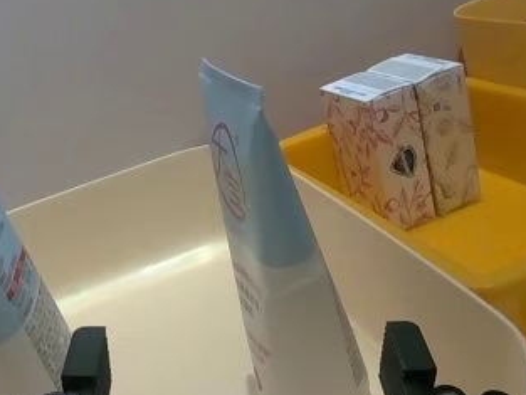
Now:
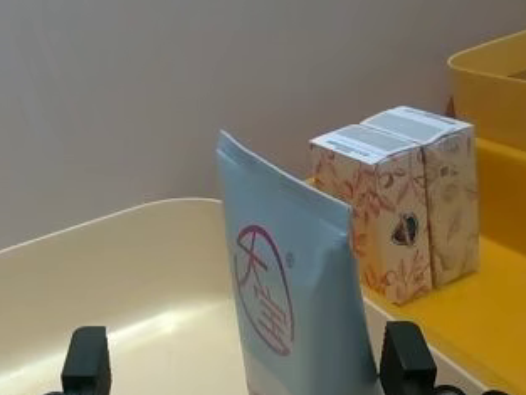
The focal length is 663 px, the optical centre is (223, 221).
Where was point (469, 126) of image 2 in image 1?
[458, 65]
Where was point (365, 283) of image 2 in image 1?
[372, 209]
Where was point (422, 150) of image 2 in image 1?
[414, 88]
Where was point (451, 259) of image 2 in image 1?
[451, 188]
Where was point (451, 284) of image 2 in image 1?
[454, 212]
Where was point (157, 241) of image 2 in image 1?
[191, 183]
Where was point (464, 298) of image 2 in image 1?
[464, 222]
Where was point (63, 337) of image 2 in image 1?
[113, 267]
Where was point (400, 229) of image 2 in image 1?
[399, 160]
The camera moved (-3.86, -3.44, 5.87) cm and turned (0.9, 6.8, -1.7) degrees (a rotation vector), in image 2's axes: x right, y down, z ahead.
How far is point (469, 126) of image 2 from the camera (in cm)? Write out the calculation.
Same point in image 1: (458, 65)
Lens distortion: small
Corrected for the turn = (458, 65) rotated by (-0.9, -6.8, 1.7) degrees = (376, 87)
Disparity in x = 376 - 469 = -93 px
Pixels from centre = 376 - 223 = 153 px
Depth = (focal length × move right - pixels from centre × move ahead) / disparity = (663 × (-3.86) - 153 × 5.87) / (-93) = (-2559.18 - 898.11) / (-93) = -3457.29 / (-93) = 37.2 cm
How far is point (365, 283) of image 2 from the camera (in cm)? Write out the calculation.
Same point in image 1: (372, 209)
Lens distortion: small
Corrected for the turn = (372, 209) rotated by (-0.9, -6.8, 1.7) degrees = (291, 223)
Disparity in x = 291 - 365 = -74 px
Pixels from centre = 291 - 223 = 68 px
Depth = (focal length × move right - pixels from centre × move ahead) / disparity = (663 × (-3.86) - 68 × 5.87) / (-74) = (-2559.18 - 399.16) / (-74) = -2958.34 / (-74) = 40.0 cm
